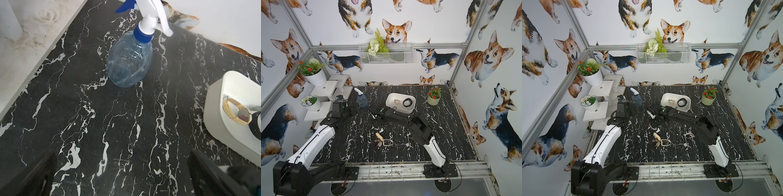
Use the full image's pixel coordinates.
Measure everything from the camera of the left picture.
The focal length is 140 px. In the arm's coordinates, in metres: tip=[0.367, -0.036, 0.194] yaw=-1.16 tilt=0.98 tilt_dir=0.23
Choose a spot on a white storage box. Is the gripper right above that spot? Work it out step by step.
White storage box: pixel (212, 107)
Spot straight below the gripper: (96, 156)
Offset right in the image ≈ 0.241 m
Offset up in the image ≈ 0.089 m
Image right, in the arm's axes = (cos(yaw), sin(yaw)) = (cos(-1.16), sin(-1.16)) = (0.399, -0.917)
Image up, in the arm's axes = (-sin(yaw), cos(yaw)) = (0.917, 0.399)
Move = offset right × image right + offset up × image up = 0.241 × (0.399, -0.917) + 0.089 × (0.917, 0.399) = (0.178, -0.185) m
Goal = tip + move = (0.367, -0.036) + (0.178, -0.185) = (0.545, -0.221) m
Length of the move = √(0.178² + (-0.185)²) = 0.257 m
Lined up (within 0.02 m)? 0.257 ≥ 0.02, so no
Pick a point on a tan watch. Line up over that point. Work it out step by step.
Tan watch: pixel (235, 112)
Spot straight below the gripper: (96, 156)
Offset right in the image ≈ 0.345 m
Offset up in the image ≈ 0.095 m
Image right, in the arm's axes = (cos(yaw), sin(yaw)) = (cos(-1.16), sin(-1.16)) = (0.399, -0.917)
Image up, in the arm's axes = (-sin(yaw), cos(yaw)) = (0.917, 0.399)
Move = offset right × image right + offset up × image up = 0.345 × (0.399, -0.917) + 0.095 × (0.917, 0.399) = (0.225, -0.278) m
Goal = tip + move = (0.367, -0.036) + (0.225, -0.278) = (0.592, -0.314) m
Length of the move = √(0.225² + (-0.278)²) = 0.358 m
Lined up before the move (within 0.02 m)? 0.358 ≥ 0.02, so no
